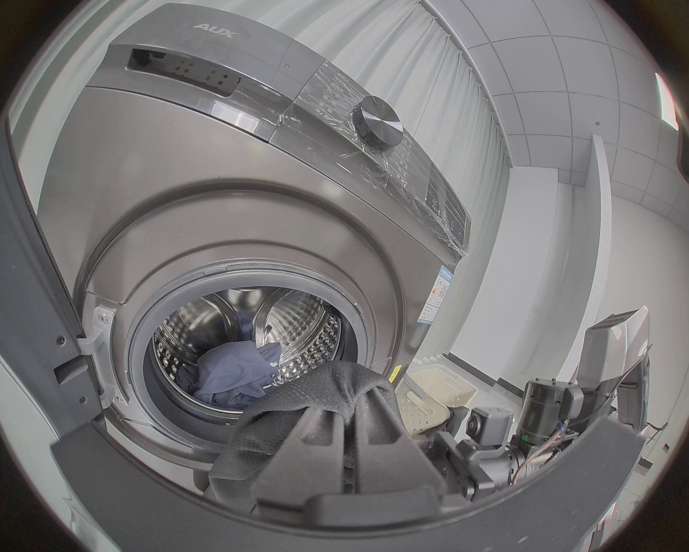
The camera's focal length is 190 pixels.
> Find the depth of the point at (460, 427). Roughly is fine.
The distance between the lens and the point at (460, 427) is 0.43 meters.
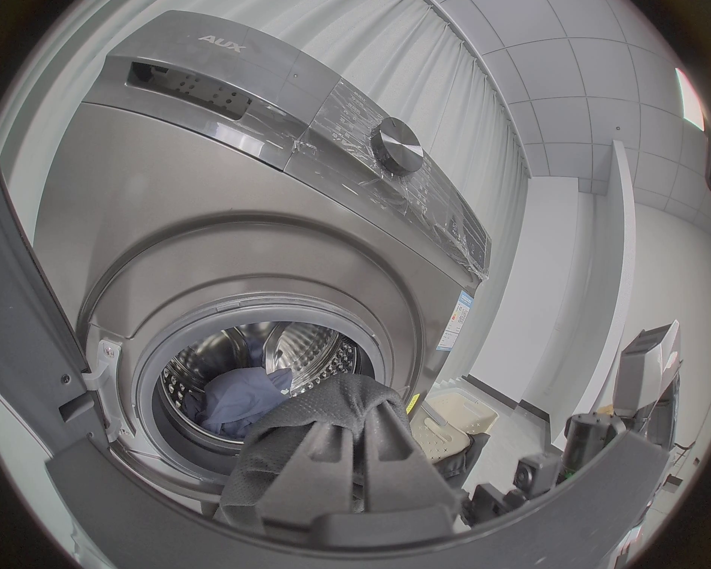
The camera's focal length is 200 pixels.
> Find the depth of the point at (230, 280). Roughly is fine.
The distance between the lens and the point at (230, 280) is 0.14 meters.
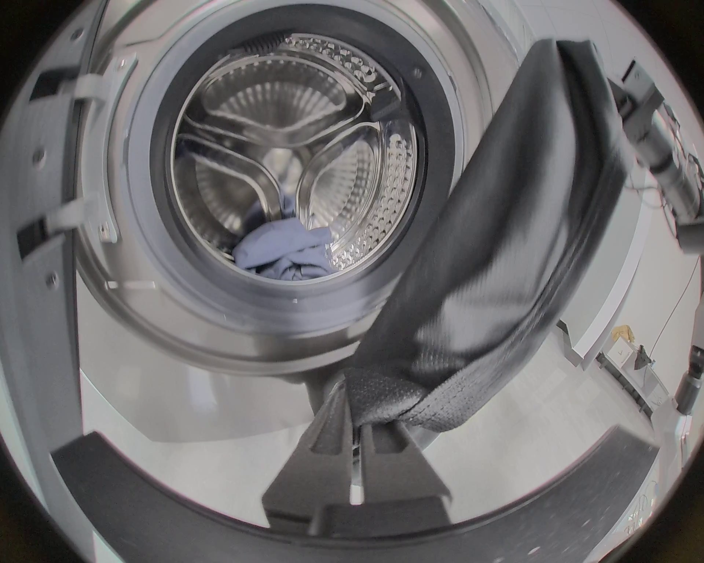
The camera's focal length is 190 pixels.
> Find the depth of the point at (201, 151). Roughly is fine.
The distance between the lens and the point at (201, 151) is 0.26 meters.
